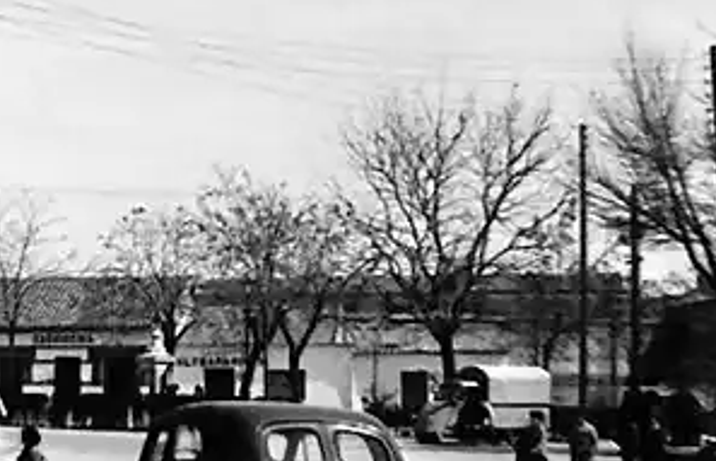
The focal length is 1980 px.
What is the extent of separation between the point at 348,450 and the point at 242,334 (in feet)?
200

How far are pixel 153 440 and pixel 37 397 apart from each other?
4348 centimetres

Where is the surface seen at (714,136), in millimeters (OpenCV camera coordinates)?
(7198, -1901, 40414)

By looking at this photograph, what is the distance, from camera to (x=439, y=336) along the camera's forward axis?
198 feet

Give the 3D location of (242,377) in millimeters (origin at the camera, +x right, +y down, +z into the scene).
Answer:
(-4197, 5336, 71641)

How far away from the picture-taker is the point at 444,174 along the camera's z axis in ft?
206

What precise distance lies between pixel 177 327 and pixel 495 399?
879 inches

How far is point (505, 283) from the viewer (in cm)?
7762

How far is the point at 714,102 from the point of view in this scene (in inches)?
1584

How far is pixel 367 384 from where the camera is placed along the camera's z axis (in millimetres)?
79340

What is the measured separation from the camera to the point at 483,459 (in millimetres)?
44166

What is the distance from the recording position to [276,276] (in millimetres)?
68201

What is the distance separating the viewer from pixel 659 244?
4651cm

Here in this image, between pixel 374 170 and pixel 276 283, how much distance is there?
675 centimetres

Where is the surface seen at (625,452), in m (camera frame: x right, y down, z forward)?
(4.14, 3.44, 30.95)

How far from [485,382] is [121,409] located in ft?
36.5

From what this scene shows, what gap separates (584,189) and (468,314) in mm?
18971

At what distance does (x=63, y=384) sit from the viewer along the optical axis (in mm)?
58405
